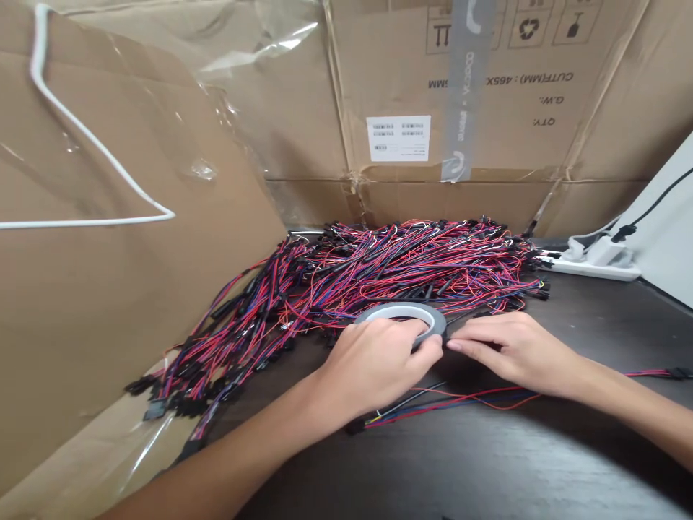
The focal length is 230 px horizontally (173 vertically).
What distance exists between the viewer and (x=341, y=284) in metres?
0.352

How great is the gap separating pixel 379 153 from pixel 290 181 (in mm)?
204

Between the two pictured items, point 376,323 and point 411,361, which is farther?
point 376,323

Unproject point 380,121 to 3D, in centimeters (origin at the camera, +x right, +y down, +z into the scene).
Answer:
(5.6, -28.7, 35.1)

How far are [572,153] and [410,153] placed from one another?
9.90 inches

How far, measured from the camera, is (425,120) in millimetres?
327

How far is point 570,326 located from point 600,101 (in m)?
0.404

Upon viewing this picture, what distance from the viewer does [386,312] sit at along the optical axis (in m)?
0.291

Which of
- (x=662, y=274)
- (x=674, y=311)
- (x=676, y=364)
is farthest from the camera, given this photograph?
(x=662, y=274)

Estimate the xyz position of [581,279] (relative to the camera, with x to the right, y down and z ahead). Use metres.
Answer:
(0.399, 0.045, 0.307)

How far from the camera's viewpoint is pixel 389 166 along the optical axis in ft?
1.289

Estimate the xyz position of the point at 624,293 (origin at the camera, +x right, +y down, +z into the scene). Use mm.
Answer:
(437, 71, 269)

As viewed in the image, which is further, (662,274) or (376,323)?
(662,274)

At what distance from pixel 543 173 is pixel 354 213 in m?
0.368

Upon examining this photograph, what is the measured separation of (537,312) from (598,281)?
0.524 feet

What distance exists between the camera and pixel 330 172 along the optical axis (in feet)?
1.476

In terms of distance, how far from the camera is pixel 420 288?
1.089 ft

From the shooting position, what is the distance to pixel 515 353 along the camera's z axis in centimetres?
15.5

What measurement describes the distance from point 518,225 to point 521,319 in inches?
14.09

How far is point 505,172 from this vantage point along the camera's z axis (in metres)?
0.330

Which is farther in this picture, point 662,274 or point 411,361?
point 662,274

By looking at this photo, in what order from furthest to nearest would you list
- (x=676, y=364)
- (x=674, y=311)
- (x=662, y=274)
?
(x=662, y=274) > (x=674, y=311) > (x=676, y=364)

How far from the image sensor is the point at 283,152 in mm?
453
